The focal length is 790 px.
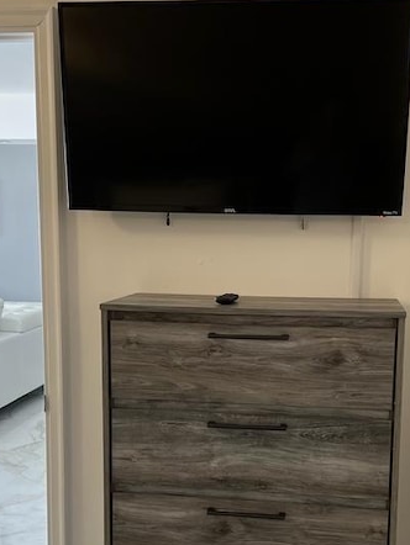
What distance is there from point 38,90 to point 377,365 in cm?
130

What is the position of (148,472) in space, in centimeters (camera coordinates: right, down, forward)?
(-15, 54, 209)

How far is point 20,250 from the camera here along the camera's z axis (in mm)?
7689

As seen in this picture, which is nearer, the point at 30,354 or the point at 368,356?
the point at 368,356

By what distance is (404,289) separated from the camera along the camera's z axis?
2307 mm

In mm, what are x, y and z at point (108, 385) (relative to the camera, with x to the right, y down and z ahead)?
(-258, 301, 2093)

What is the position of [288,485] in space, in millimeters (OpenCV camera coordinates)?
(217, 555, 2017)

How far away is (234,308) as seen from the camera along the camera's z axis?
201 cm

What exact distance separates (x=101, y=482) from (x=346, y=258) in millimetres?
1057

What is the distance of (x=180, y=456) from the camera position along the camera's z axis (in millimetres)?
2070

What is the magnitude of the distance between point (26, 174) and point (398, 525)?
5996 mm

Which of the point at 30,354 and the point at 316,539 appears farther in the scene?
the point at 30,354

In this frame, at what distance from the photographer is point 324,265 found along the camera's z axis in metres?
2.34

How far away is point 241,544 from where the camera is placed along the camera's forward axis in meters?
2.04

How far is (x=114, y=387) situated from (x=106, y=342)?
0.41 ft

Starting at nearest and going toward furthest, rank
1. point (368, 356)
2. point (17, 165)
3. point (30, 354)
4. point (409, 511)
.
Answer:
point (368, 356) → point (409, 511) → point (30, 354) → point (17, 165)

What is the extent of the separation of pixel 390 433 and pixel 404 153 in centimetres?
75

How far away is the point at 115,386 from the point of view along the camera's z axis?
209 centimetres

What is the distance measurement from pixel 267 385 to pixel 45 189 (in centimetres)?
94

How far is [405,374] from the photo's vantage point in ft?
7.60

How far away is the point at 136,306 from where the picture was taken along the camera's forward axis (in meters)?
2.05

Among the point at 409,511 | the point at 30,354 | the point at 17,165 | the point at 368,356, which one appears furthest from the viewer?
the point at 17,165
